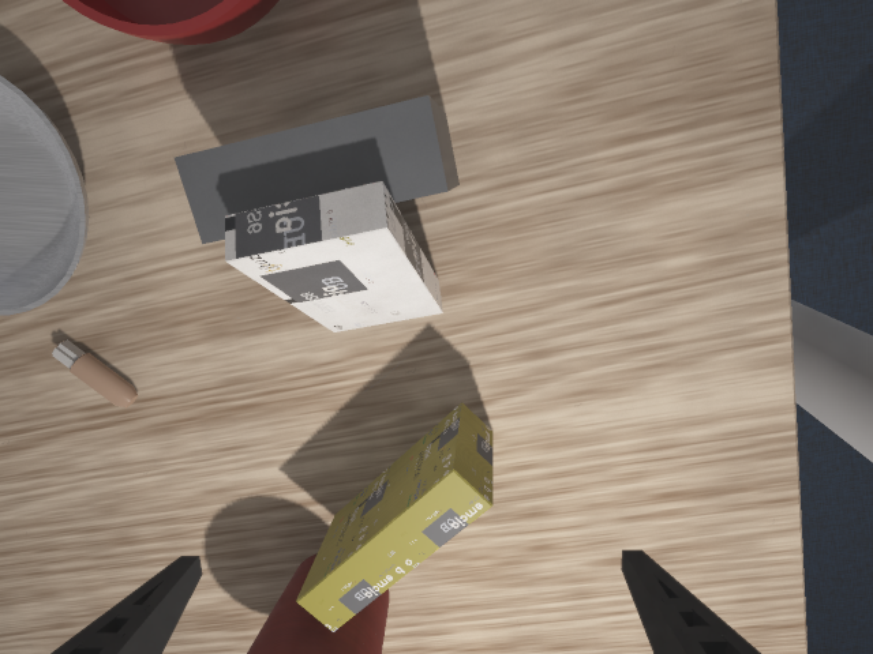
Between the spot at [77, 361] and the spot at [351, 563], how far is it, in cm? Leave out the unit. 22
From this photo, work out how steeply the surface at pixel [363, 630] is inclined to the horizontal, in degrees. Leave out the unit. 86
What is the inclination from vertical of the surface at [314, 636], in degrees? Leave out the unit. 4
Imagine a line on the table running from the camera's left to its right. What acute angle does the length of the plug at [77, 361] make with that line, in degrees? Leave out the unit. 40
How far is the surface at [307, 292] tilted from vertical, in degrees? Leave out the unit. 32
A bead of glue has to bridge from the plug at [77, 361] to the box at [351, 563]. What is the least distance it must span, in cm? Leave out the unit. 15
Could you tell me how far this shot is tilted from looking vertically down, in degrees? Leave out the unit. 18
